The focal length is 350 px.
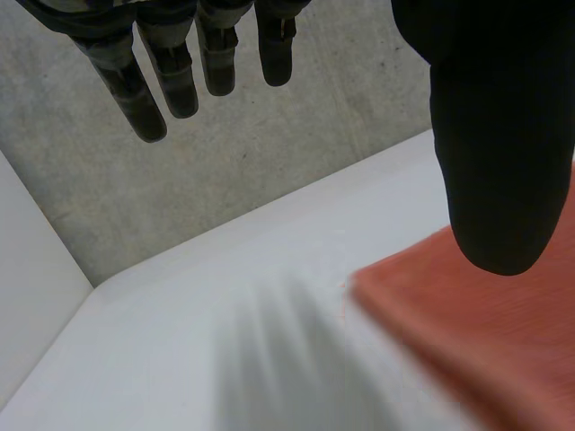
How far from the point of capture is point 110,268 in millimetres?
654

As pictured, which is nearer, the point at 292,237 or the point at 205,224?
the point at 292,237

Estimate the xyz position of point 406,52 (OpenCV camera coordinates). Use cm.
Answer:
(22.4, -31.6, 66.5)

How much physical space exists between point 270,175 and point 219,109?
0.496 ft

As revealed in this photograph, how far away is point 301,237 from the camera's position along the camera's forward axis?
1.531 feet

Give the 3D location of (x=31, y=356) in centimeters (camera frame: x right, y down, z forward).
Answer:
(-31.7, 17.2, 43.2)

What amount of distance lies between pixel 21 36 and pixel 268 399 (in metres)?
0.648

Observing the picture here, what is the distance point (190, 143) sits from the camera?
2.069 ft

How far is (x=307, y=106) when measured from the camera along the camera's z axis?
65.5 centimetres

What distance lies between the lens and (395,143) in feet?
2.300

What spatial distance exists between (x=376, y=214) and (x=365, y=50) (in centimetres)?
36.7

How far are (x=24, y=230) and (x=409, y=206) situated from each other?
0.561 meters

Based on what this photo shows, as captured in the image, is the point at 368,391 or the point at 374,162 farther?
the point at 374,162

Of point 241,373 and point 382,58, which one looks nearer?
point 241,373

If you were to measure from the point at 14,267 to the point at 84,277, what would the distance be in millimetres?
153

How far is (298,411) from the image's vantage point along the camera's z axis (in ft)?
0.697

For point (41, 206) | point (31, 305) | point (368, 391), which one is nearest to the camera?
point (368, 391)

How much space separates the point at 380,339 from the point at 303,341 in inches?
2.38

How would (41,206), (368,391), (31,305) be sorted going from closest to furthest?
(368,391), (31,305), (41,206)

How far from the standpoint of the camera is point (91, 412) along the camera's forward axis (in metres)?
0.292

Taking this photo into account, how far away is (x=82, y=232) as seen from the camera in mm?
630

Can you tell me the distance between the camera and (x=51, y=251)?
57.0 centimetres

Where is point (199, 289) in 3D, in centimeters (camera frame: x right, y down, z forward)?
(-11.0, 8.9, 44.0)
